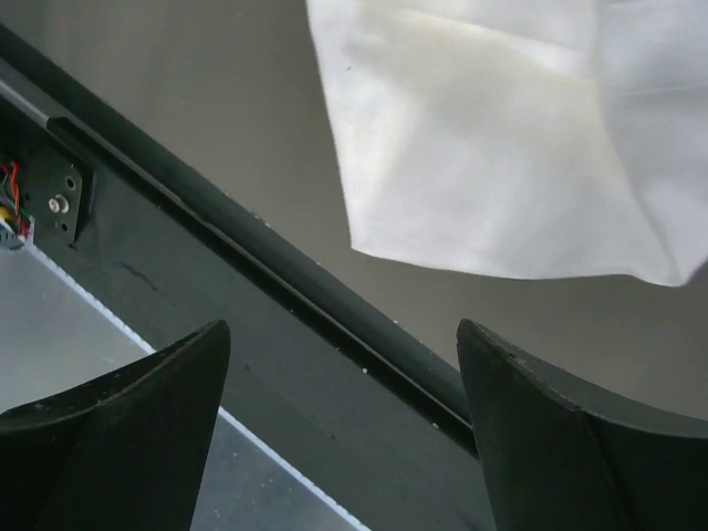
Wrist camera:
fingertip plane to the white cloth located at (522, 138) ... 2.1 in
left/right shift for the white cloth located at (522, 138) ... right: 2.5 in
